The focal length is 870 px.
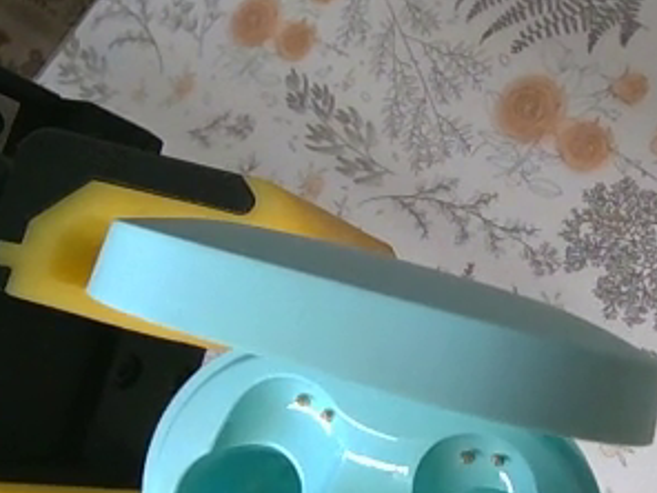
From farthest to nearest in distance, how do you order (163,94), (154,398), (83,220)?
(163,94) > (154,398) > (83,220)

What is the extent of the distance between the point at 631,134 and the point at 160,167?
35.8 centimetres

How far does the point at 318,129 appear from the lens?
0.546 meters

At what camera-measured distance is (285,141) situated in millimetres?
558

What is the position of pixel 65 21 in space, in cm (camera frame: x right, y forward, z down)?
(-21.5, 77.0, -18.8)

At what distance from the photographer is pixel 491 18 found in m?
0.502

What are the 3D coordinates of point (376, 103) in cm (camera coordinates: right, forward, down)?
(3.0, 53.0, -8.7)

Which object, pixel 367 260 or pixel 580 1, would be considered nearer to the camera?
pixel 367 260

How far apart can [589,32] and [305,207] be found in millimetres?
385

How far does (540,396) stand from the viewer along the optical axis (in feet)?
0.227

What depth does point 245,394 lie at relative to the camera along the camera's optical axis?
11.2 centimetres

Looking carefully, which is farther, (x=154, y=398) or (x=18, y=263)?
(x=154, y=398)

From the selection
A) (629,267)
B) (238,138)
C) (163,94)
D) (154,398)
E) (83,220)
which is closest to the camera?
(83,220)

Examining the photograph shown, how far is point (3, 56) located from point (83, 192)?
2.223 feet

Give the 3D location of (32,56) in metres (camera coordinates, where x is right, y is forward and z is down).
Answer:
(-0.241, 0.772, -0.158)

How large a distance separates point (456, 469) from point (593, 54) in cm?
40.7

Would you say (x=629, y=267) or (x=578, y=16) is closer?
(x=629, y=267)

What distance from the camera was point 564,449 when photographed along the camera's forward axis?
0.322ft

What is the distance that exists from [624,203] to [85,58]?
1.399 ft

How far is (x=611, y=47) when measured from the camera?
0.456m

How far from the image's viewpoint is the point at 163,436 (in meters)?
0.115

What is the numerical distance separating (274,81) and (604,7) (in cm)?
21.9

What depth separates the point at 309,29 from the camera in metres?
0.573
